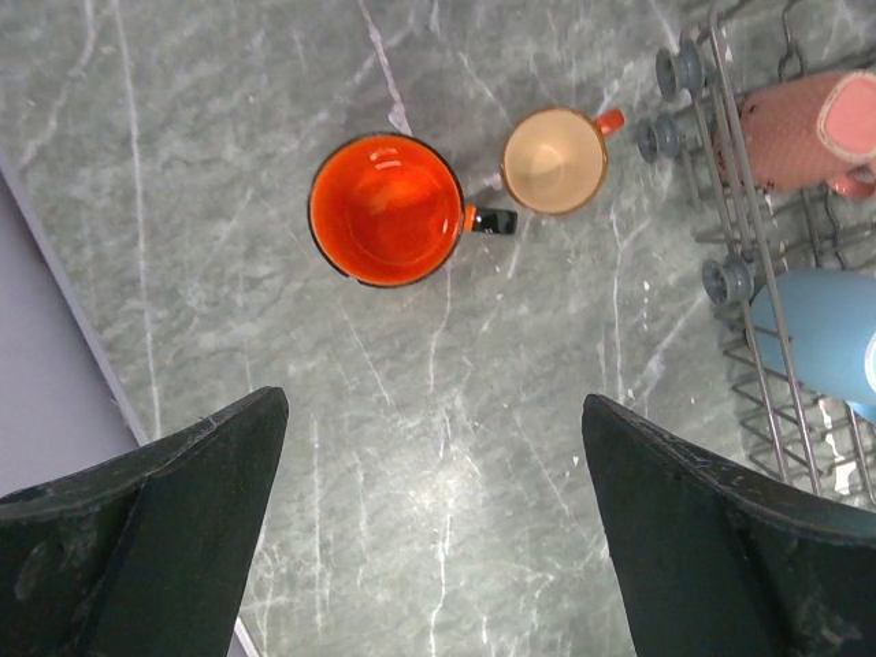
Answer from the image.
Input: Which direction would be a mistaken instruction for sliding from the large orange mug at [390, 215] over to the light blue mug at [828, 304] in this image, right or left?
Output: left
Input: Does a tool sliding straight from the large orange mug at [390, 215] to the light blue mug at [828, 304] move toward the image's right edge?
Output: yes
